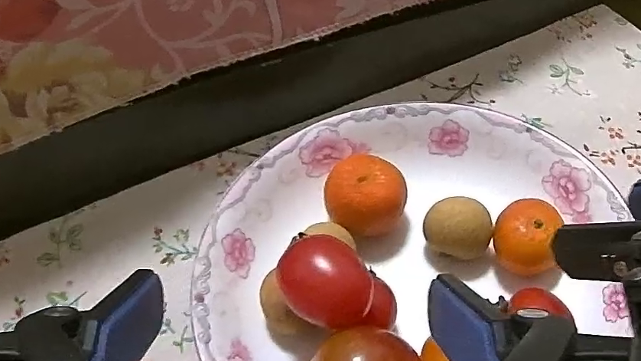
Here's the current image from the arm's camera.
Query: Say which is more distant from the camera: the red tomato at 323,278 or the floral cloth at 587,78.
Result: the floral cloth
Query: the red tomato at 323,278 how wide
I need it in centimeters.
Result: 3.3 cm
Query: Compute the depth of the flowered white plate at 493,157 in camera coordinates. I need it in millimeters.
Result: 261 mm
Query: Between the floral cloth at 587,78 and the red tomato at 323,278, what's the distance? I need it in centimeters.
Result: 23.4 cm
